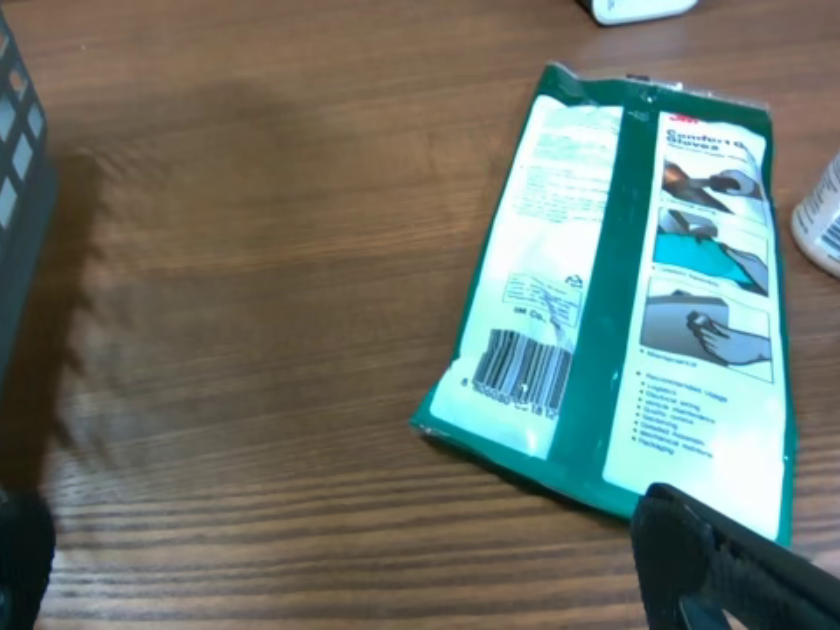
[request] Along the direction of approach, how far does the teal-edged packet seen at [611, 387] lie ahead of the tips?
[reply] about 122 millimeters
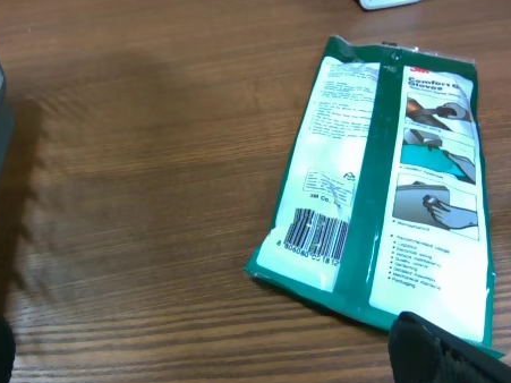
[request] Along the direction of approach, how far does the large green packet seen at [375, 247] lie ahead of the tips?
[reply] about 121 millimeters
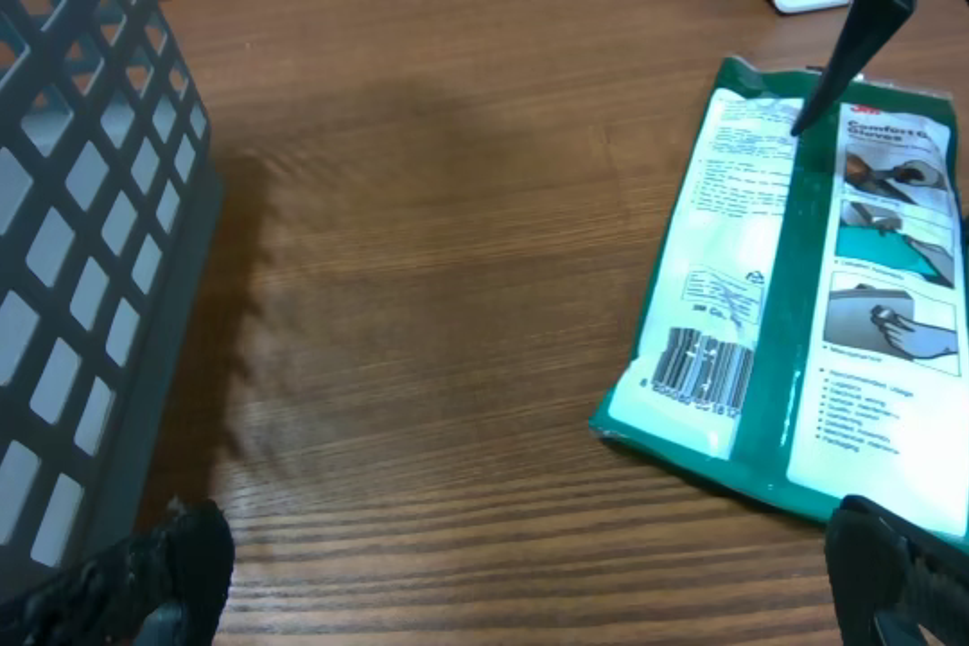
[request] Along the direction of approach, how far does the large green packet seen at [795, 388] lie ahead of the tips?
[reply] about 123 millimeters
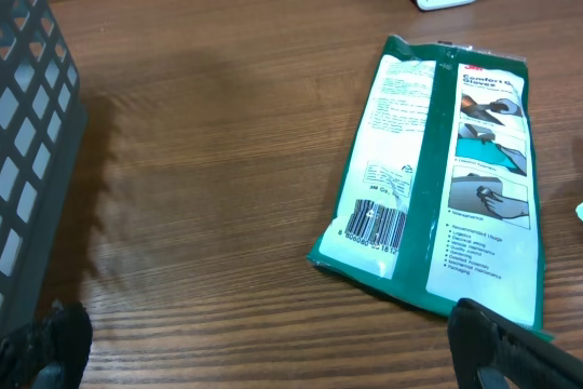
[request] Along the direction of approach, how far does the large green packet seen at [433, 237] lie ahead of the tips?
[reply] about 121 millimeters
